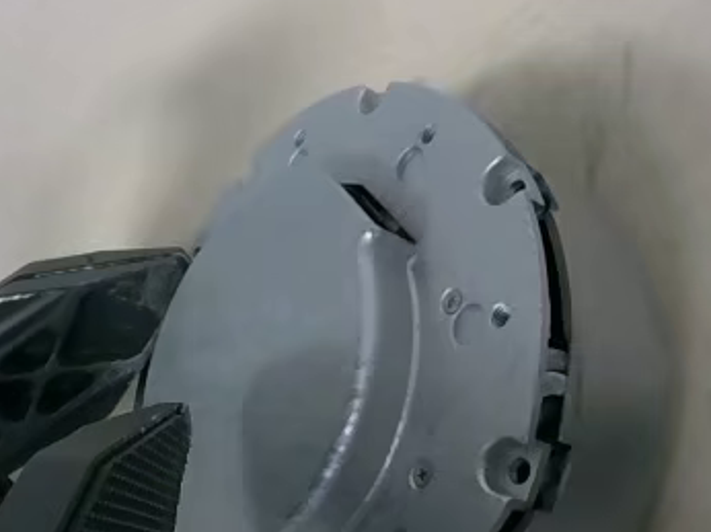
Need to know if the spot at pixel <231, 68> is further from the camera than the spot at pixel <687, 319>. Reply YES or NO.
YES.
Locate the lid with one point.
<333, 440>
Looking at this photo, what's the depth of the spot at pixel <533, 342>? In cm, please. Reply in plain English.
Close to 8.6 cm.
